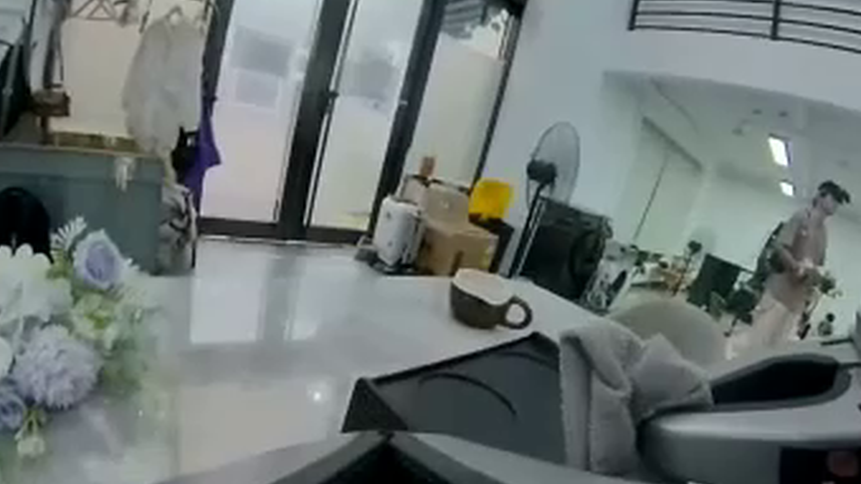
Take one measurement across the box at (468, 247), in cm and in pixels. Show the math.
Physical span ~ 56.7 cm
Endpoints: (421, 247), (495, 247)
Span in the image = 495 - 421 = 74 px
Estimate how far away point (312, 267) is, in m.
2.675
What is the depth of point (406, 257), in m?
2.751
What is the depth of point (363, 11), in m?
2.576
